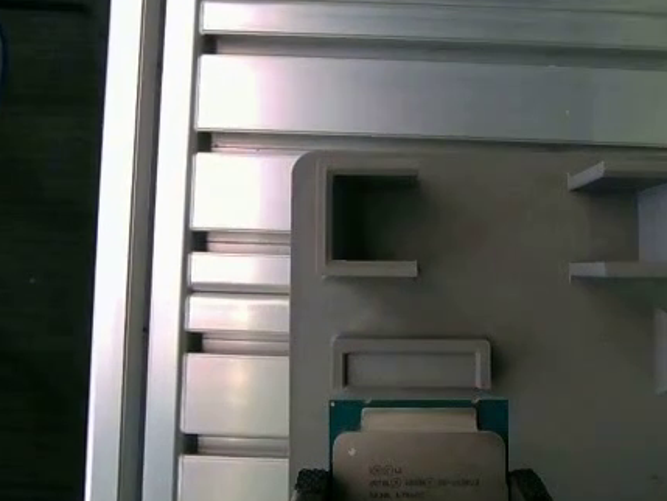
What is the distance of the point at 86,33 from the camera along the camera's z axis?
1141 mm

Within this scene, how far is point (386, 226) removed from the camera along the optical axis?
237mm

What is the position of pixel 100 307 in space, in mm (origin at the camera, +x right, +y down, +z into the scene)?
(-91, 22, 253)

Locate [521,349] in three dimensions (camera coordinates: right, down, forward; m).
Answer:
(0.072, 0.038, 0.231)

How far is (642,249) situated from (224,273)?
6.42 inches

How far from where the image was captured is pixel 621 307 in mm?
228

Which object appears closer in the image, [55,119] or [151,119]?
[151,119]

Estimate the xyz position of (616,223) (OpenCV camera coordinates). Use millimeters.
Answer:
(110, -10, 228)

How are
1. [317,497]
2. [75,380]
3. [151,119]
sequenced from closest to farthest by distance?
[317,497], [151,119], [75,380]

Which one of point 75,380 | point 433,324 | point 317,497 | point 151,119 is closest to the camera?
point 317,497

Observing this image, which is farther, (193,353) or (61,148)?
(61,148)

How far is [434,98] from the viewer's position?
0.241 meters

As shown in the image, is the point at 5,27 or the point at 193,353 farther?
the point at 5,27

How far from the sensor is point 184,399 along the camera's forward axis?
0.252 meters

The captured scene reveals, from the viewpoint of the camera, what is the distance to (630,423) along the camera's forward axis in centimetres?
22.7

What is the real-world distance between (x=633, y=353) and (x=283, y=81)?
0.174 m

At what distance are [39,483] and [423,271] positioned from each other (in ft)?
3.693

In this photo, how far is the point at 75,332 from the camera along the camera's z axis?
113.5 cm

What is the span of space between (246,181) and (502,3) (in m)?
0.126

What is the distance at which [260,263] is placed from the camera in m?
0.248

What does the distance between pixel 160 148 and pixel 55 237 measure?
985 millimetres

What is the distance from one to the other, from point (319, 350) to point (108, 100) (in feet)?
0.429

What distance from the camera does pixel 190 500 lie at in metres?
0.250
